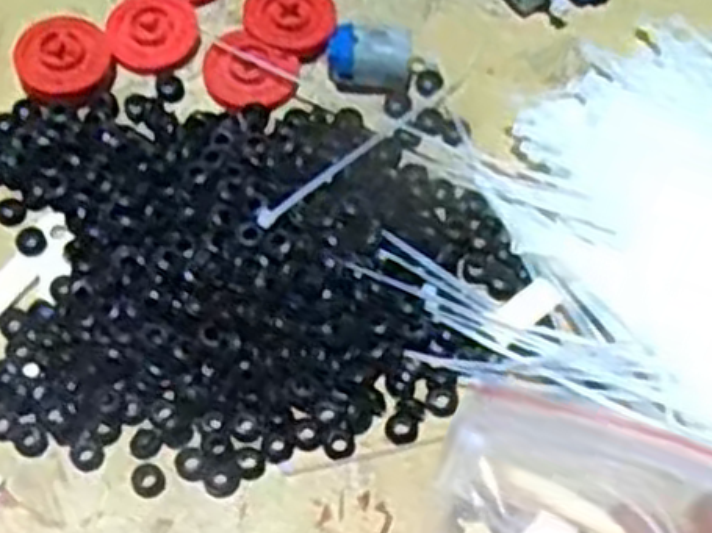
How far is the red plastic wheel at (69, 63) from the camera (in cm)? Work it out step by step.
Opposite edges: (12, 57), (114, 58)
True span ~ 3.5 cm
Span in pixels = sqrt((114 - 12)**2 + (58 - 57)**2) = 102 px
Focal length ~ 1090 px
Depth = focal length * true span / span in pixels = 1090 * 3.5 / 102 = 37.4 cm
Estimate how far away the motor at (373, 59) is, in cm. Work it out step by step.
Opposite edges: (325, 59), (412, 59)
True span ~ 2.9 cm
Span in pixels = 412 - 325 = 87 px
Depth = focal length * true span / span in pixels = 1090 * 2.9 / 87 = 36.3 cm
